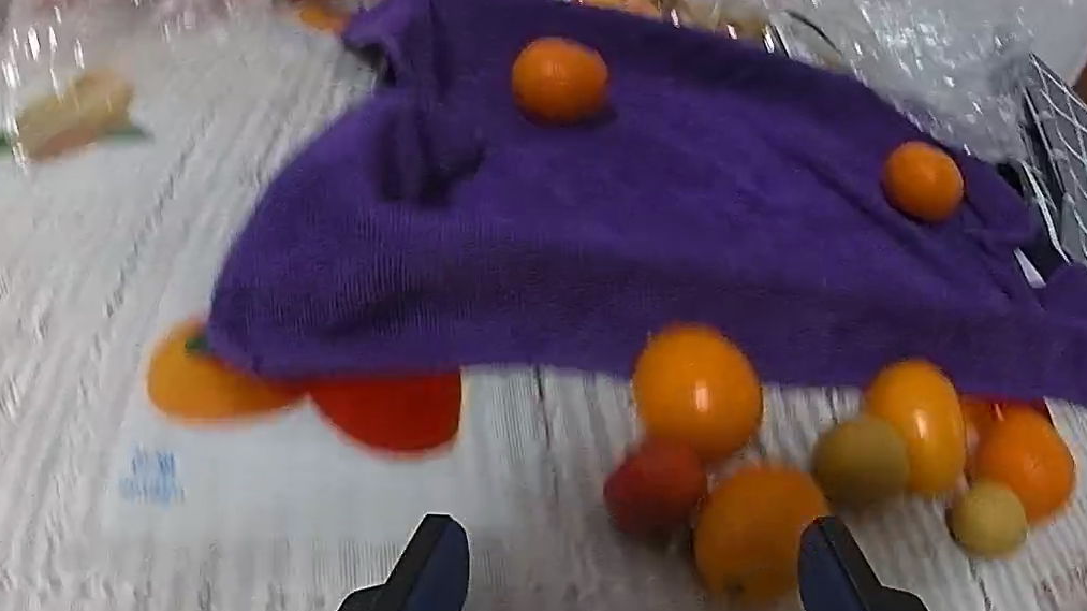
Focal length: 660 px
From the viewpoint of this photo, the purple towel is 15.0 cm away.
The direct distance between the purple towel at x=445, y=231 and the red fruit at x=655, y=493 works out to 7.7 cm.
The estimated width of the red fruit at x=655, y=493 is 2.5 cm.
